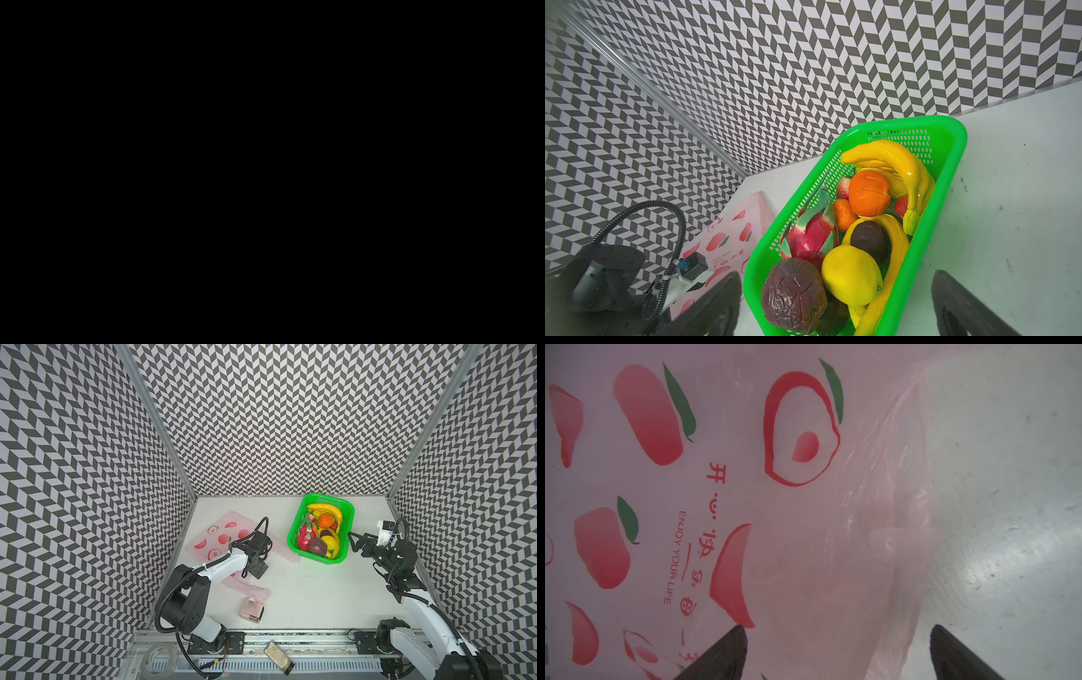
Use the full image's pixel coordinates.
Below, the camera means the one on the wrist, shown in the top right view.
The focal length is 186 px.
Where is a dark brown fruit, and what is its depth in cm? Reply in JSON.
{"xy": [793, 294], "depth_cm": 20.6}
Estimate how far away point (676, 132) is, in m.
0.744
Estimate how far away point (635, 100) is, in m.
0.656
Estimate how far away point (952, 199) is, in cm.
30.5
